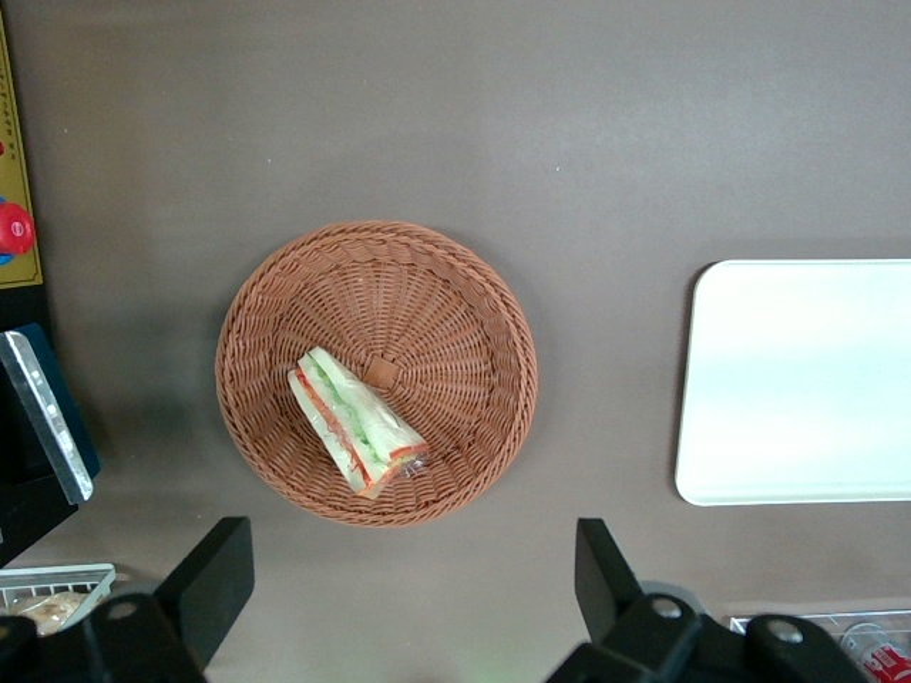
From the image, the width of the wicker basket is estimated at 294 mm.
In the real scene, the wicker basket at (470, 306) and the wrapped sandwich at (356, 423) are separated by 156 mm, point to point.
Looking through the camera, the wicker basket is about 535 mm away.
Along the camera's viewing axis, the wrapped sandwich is 480 mm out.
